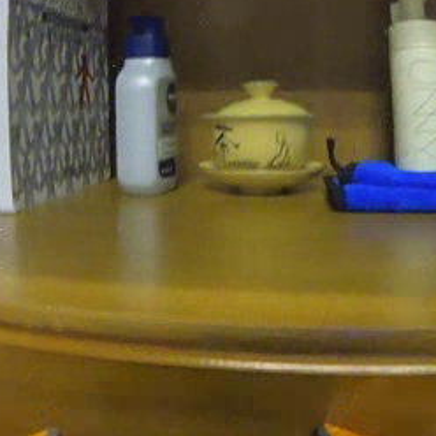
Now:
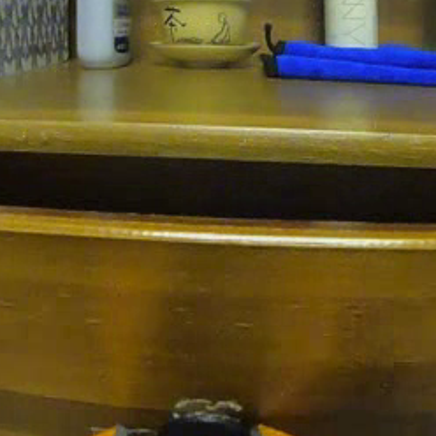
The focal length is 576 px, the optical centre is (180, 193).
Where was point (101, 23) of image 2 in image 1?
[143, 144]
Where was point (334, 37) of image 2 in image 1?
[406, 154]
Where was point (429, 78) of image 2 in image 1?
out of view
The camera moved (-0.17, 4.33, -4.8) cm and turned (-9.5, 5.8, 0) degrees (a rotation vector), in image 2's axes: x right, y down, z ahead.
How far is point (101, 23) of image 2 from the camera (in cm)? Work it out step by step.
In image 1: (143, 144)
Lens distortion: too large to triangulate
Estimated depth ≈ 40.6 cm
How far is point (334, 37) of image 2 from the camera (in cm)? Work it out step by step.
In image 1: (406, 154)
Lens distortion: too large to triangulate
Estimated depth ≈ 43.6 cm
